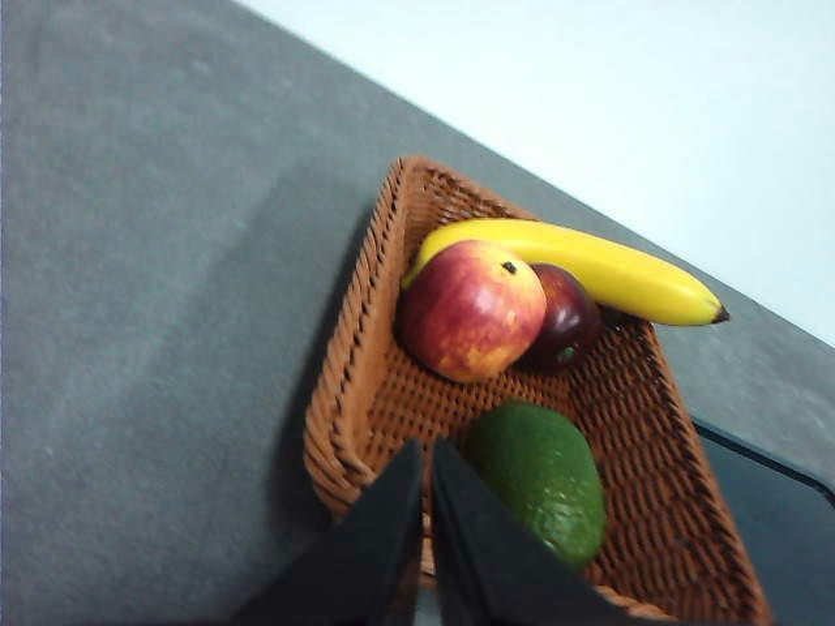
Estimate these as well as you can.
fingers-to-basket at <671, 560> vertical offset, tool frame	down: 0.12 m
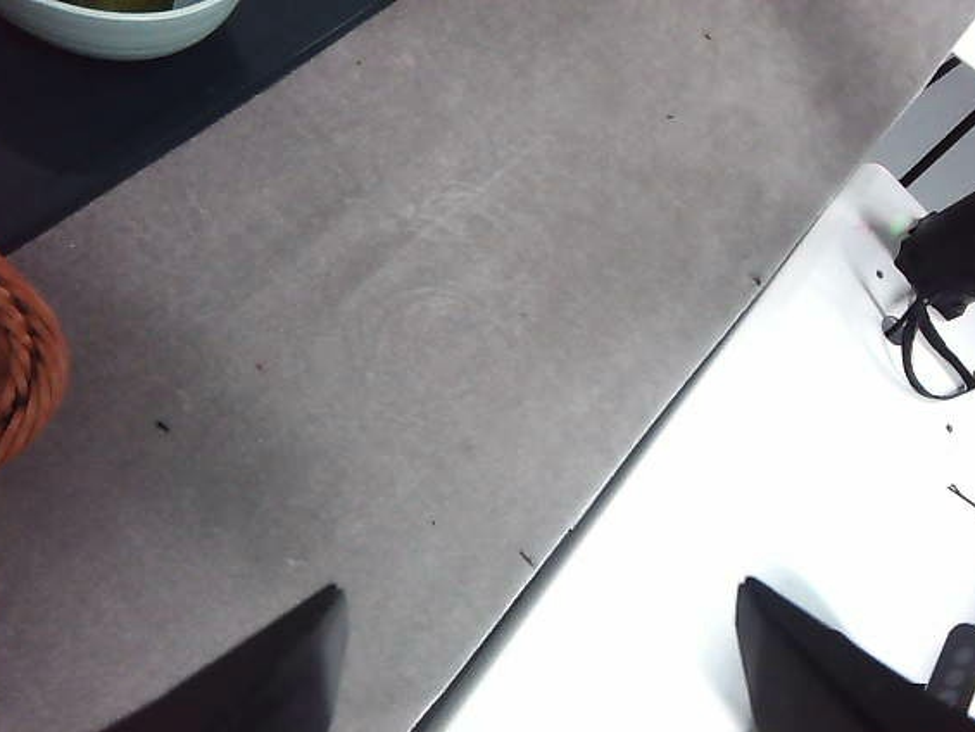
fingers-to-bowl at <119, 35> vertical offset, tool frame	up: 0.10 m
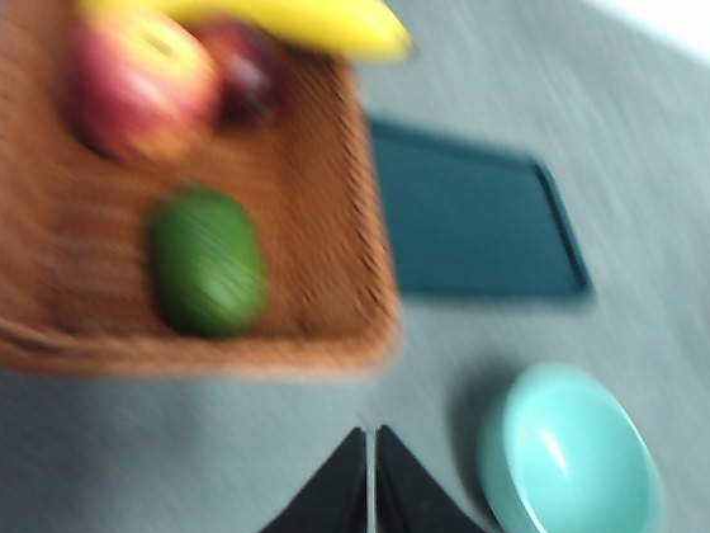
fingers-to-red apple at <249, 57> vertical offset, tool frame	up: 0.09 m
